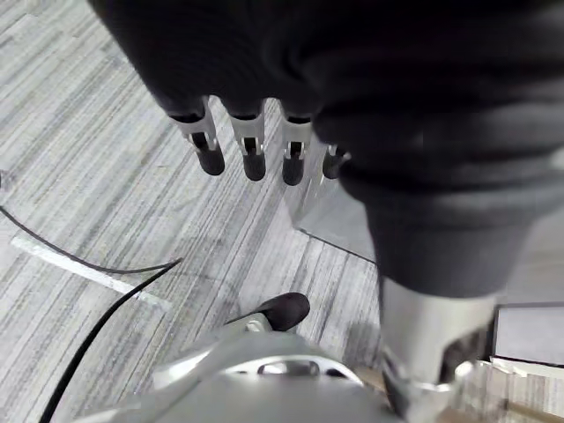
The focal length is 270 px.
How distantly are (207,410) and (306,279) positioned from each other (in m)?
0.472

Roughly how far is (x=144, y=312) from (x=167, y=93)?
0.529 meters

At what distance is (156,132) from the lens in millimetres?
603

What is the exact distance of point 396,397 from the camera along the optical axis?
88 mm

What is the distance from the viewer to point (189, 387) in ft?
0.513

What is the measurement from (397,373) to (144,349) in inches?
20.99

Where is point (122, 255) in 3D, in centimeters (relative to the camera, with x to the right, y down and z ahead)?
(-32.4, 6.8, 51.9)

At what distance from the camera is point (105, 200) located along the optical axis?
53.9 cm

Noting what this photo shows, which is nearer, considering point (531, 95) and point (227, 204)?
point (531, 95)

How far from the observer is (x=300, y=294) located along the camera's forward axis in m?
0.564

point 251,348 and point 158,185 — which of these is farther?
point 158,185

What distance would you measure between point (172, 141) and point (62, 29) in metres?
0.385

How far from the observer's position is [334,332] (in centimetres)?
57.1

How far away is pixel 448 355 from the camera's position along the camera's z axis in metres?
0.067

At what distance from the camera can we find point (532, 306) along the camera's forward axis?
0.567 m

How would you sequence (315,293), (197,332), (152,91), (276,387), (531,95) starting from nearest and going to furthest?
(531,95) < (152,91) < (276,387) < (197,332) < (315,293)

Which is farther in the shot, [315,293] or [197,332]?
[315,293]

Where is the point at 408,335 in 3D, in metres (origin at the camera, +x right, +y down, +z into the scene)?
(0.031, 0.029, 0.068)

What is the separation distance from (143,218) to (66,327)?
228mm

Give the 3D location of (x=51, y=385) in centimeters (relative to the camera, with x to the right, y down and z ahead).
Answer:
(-39.5, 27.5, 43.5)

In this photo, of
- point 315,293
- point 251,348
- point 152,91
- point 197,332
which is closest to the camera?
point 152,91

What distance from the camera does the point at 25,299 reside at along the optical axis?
461 millimetres

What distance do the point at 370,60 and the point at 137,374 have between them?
1.939 feet
